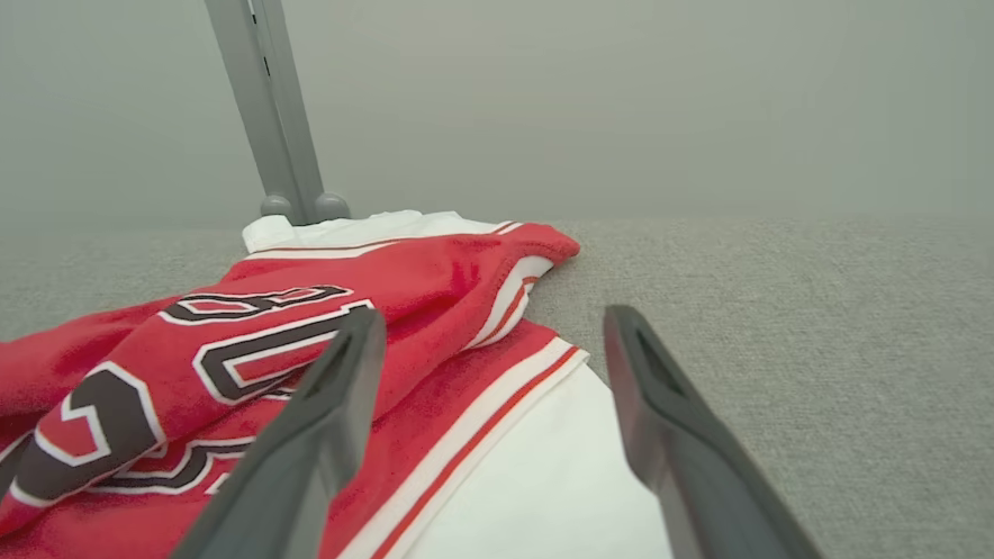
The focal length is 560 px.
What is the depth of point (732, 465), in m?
0.071
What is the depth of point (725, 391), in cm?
21.6
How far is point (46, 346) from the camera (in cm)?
19.4
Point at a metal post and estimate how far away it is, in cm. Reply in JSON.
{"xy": [247, 46], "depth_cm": 56.2}
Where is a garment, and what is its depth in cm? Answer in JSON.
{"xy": [451, 507], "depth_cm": 17.6}
